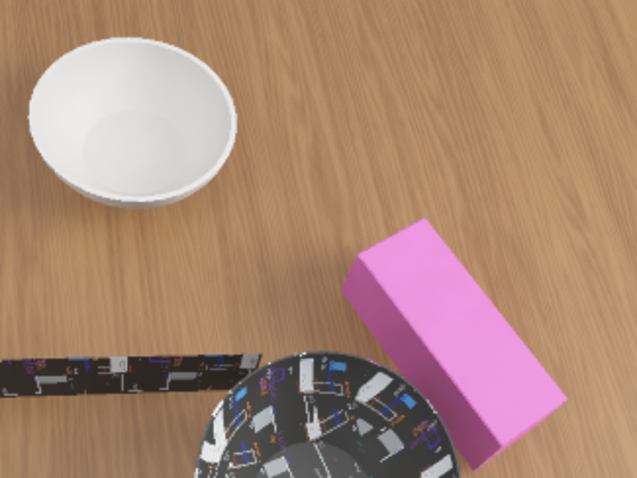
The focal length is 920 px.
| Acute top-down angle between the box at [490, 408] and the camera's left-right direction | 55 deg |
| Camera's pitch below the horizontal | 59 deg |
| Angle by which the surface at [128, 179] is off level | 1 deg |
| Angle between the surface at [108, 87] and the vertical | 42 deg |
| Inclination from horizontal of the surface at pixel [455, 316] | 0 deg |
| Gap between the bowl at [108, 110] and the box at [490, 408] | 9.3 cm |
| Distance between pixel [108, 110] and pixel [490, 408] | 29.0 cm |
